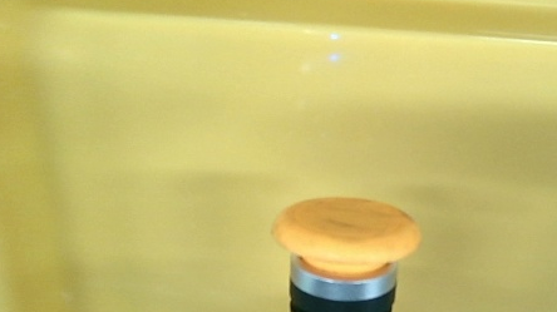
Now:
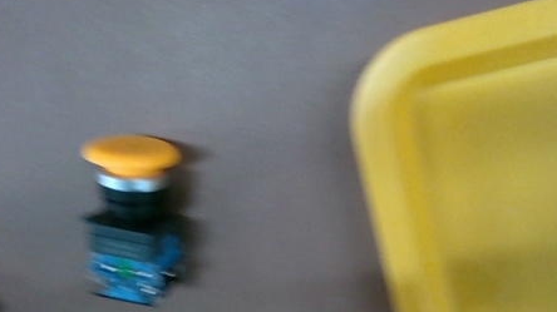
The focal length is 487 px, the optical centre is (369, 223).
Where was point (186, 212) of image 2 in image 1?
out of view
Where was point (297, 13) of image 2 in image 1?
out of view
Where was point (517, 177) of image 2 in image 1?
[163, 146]
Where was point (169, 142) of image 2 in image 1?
out of view
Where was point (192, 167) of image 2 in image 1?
out of view
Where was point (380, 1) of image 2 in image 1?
out of view
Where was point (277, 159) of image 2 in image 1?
out of view
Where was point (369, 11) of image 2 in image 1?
out of view
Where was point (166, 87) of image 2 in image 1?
out of view
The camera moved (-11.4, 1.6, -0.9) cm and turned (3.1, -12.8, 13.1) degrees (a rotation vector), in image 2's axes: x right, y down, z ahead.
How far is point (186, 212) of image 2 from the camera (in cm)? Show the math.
Match in image 1: out of view, so can't triangulate
Depth ≈ 25.3 cm
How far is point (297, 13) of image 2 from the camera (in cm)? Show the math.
Match in image 1: out of view, so can't triangulate
Depth ≈ 21.6 cm
